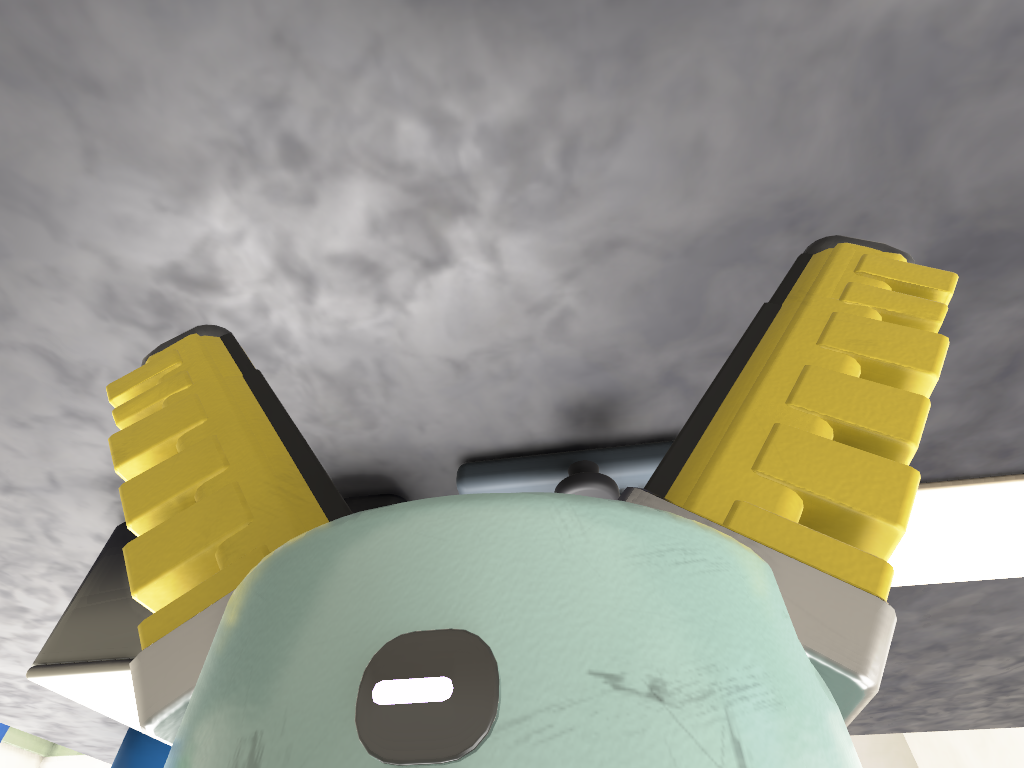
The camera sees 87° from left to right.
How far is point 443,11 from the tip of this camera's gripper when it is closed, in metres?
0.136

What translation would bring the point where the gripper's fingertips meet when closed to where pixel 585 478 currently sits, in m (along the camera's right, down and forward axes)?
(0.039, 0.059, 0.167)

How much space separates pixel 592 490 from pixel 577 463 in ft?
0.079

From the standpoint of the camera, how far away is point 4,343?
280 millimetres

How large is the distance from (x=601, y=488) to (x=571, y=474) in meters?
0.025

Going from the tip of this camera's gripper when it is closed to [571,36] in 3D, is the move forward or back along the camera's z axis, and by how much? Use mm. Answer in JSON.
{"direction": "forward", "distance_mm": 70}

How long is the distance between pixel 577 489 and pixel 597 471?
26 mm

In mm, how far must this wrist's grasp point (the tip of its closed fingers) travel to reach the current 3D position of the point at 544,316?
154

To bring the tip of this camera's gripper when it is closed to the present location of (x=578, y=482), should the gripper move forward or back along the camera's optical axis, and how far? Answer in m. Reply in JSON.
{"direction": "forward", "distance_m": 0.167}

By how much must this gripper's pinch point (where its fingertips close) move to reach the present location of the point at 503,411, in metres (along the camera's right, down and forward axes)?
(-0.005, 0.025, 0.198)

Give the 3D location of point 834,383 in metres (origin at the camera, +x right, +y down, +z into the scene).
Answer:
(0.043, 0.000, 0.072)

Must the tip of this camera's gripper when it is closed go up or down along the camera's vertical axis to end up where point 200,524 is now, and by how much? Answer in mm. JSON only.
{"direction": "down", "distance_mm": 28}

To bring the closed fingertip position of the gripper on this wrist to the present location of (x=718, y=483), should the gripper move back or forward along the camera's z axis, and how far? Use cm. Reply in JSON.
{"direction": "back", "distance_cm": 5.4}

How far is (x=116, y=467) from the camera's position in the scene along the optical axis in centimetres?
8.3

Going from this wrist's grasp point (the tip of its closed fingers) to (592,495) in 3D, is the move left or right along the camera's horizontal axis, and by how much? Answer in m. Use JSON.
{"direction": "right", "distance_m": 0.043}

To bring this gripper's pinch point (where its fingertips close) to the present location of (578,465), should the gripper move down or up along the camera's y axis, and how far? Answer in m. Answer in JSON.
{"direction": "down", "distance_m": 0.055}

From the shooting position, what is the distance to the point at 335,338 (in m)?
0.278

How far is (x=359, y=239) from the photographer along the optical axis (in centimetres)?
24.1

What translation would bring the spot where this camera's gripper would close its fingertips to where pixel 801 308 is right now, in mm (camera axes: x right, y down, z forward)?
(46, -3, -33)

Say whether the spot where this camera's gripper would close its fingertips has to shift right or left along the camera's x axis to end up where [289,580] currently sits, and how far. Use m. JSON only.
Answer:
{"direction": "left", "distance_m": 0.019}
